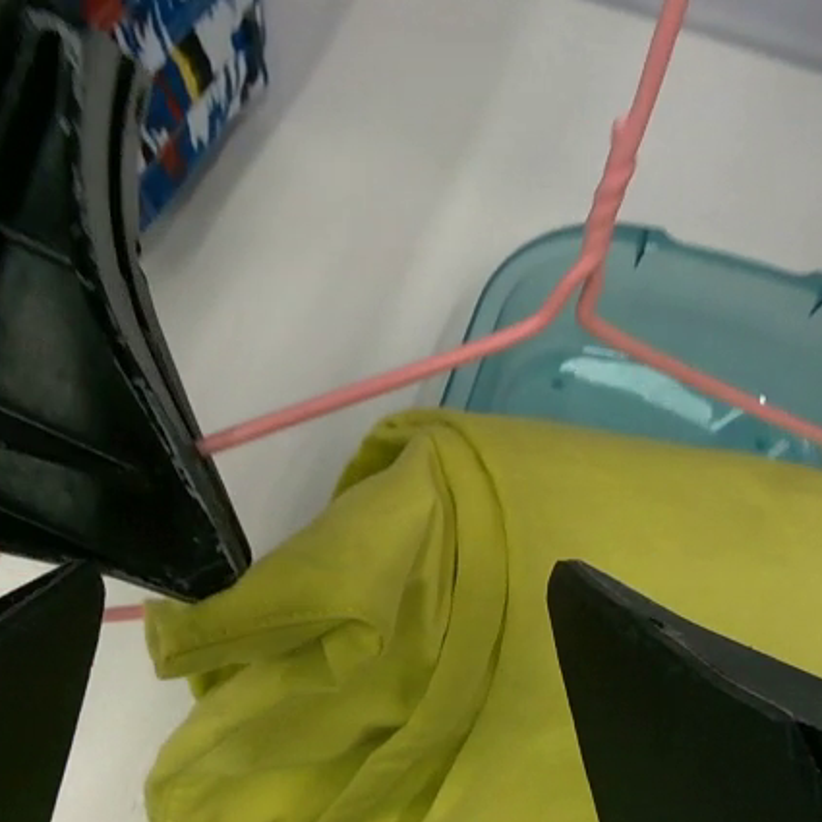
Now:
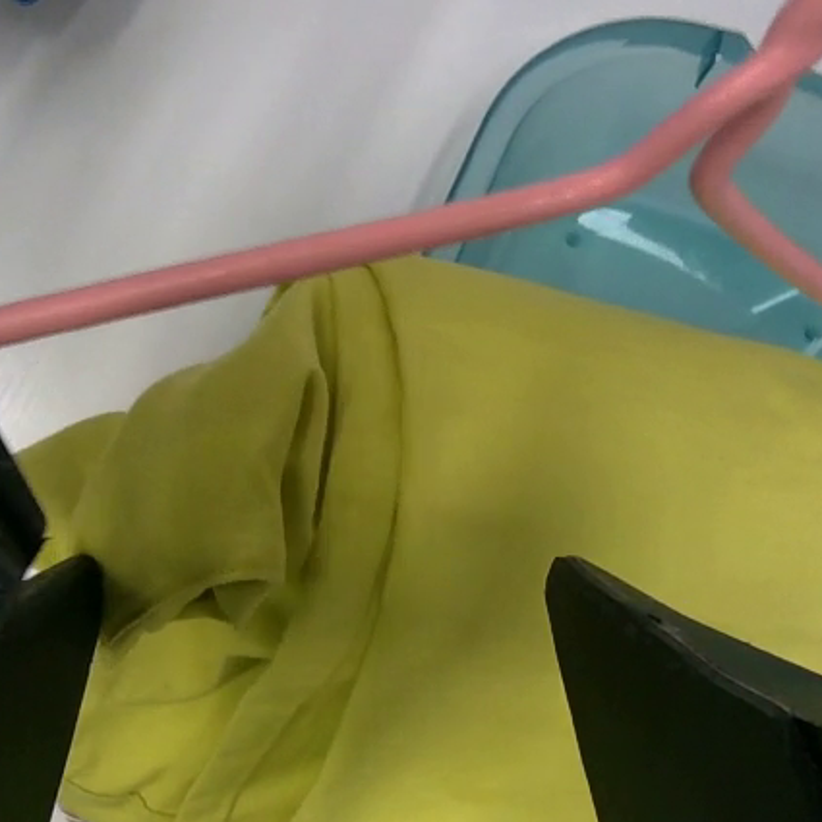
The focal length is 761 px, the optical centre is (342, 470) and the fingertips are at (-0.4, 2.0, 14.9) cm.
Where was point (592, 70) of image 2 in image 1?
[547, 265]
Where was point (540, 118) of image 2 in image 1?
[516, 304]
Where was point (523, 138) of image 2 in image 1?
[505, 319]
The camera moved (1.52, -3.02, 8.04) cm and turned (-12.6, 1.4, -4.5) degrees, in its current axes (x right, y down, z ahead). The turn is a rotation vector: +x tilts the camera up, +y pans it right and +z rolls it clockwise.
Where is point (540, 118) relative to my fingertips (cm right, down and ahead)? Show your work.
Match in image 1: (516, 304)
Lens distortion: small, but there's too little parallax to triangulate reliably
Depth ≈ 30.0 cm
Right of the camera ≈ 7.9 cm
Down from the camera ≈ -14.0 cm
From the fingertips = (right, down, depth) − fingertips = (7.9, -14.0, 30.0) − (-0.4, 2.0, 14.9) = (8.3, -16.0, 15.1) cm
If I closed now, would that point be between the fingertips? no
